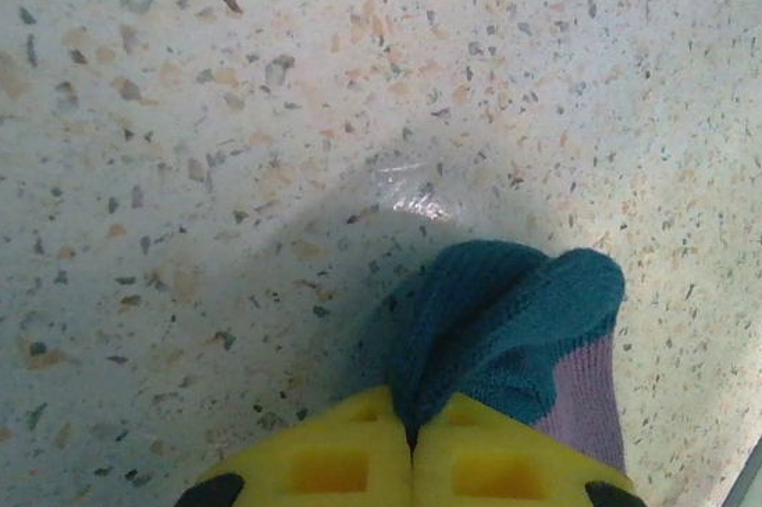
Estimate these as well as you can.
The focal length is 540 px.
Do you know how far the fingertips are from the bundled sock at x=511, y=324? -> 24 mm
